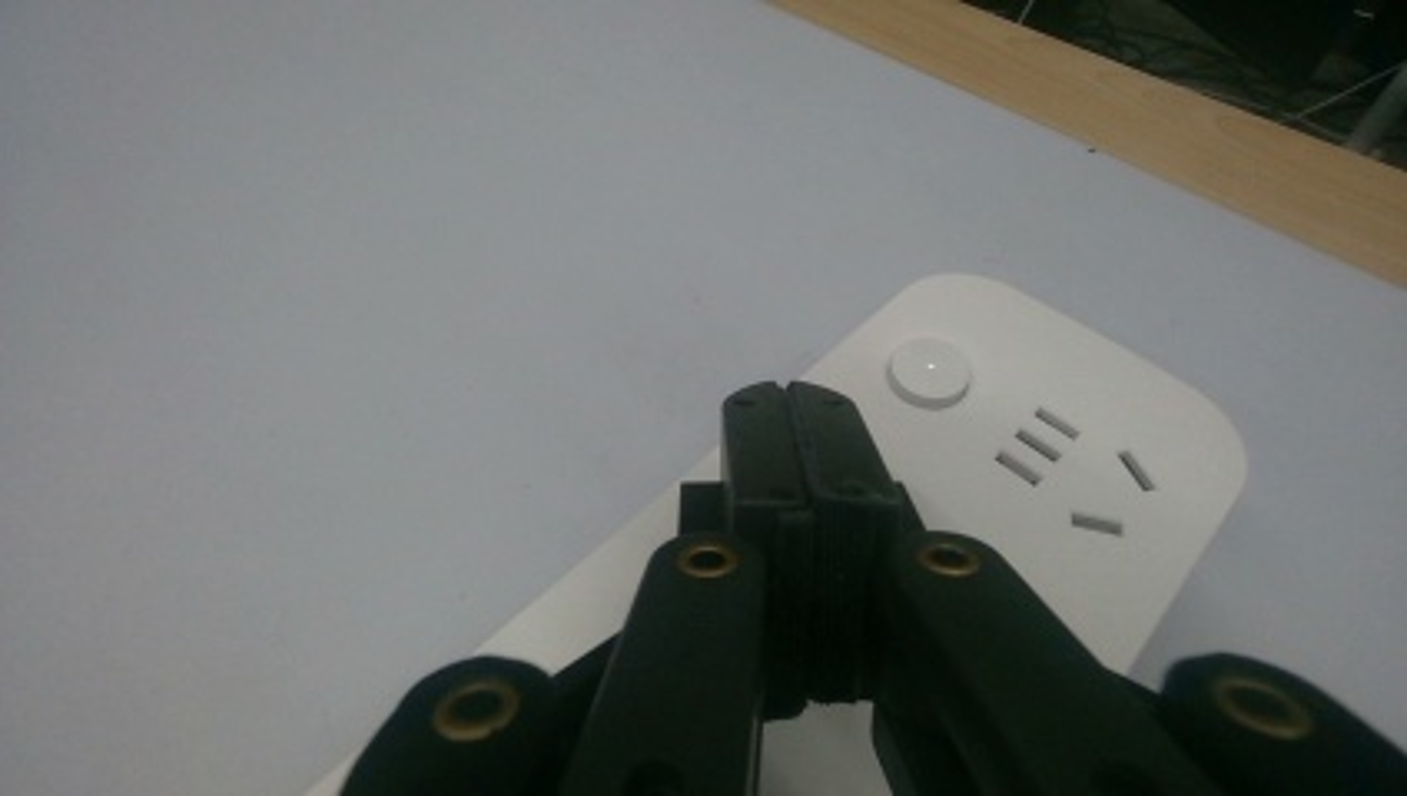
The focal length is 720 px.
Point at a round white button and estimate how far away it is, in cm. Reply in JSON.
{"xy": [930, 373], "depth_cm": 13.0}
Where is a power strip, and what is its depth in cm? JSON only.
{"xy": [1063, 456], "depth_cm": 12.1}
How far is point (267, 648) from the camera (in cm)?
13.5
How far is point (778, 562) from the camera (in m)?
0.07
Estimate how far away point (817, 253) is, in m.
0.20
